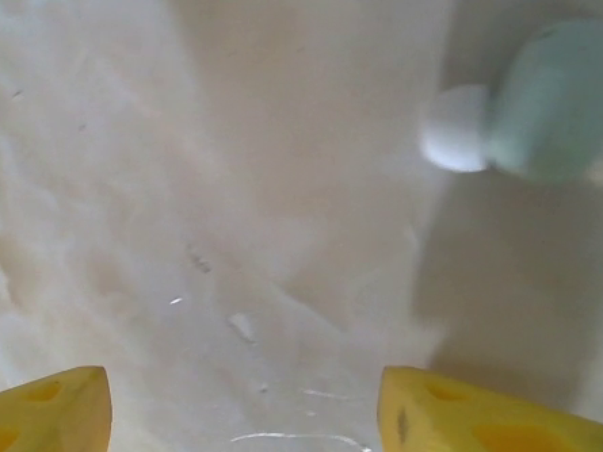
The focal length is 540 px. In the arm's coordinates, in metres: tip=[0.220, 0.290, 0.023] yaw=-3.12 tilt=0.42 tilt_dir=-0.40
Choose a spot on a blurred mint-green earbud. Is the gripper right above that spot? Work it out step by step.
Blurred mint-green earbud: at (552, 99)
Where the gripper would land: (271, 351)
Gap right in the image ≈ 0.040 m
Gap up in the image ≈ 0.052 m
Image right, in the arm's axes = (cos(yaw), sin(yaw)) = (cos(-3.12), sin(-3.12)) = (-1.000, -0.022)
Image up, in the arm's axes = (-sin(yaw), cos(yaw)) = (0.022, -1.000)
Move = gap right × image right + gap up × image up = 0.040 × (-1.000, -0.022) + 0.052 × (0.022, -1.000) = (-0.039, -0.053) m
Goal = tip + move = (0.220, 0.290) + (-0.039, -0.053) = (0.181, 0.237) m
Distance to move = √((-0.039)² + (-0.053)²) = 0.066 m
Lined up (within 0.02 m)? 0.066 ≥ 0.02, so no
